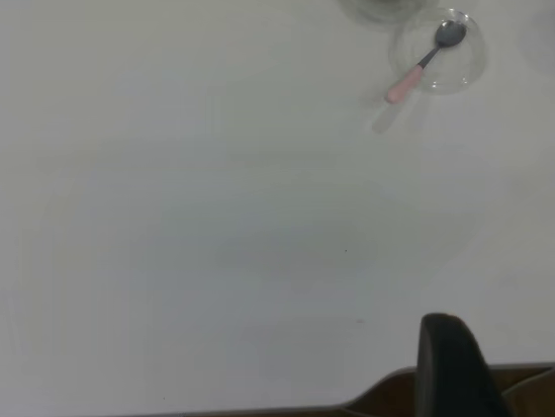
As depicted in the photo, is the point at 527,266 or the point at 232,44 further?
the point at 232,44

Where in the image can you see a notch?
(372,397)

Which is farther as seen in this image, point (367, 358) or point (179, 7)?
point (179, 7)

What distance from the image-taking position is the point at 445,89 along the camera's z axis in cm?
56.3

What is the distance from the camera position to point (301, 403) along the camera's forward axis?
45.2cm

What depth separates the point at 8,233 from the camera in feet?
1.69

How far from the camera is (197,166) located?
0.54m

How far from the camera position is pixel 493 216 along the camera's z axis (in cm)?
50.9

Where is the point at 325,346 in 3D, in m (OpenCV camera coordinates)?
(0.036, 0.105, 0.468)

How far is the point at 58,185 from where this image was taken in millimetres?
533

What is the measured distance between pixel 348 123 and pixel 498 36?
174 millimetres

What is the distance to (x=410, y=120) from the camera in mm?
551

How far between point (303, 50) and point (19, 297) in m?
0.33

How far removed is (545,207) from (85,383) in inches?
15.31

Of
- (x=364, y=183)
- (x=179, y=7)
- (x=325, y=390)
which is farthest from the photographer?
(x=179, y=7)

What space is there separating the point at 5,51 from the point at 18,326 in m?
0.27

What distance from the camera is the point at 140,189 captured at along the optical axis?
1.736 feet

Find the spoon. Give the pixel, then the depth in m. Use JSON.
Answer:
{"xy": [418, 69], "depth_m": 0.569}

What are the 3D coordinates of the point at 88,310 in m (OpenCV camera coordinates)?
(-0.146, 0.079, 0.486)
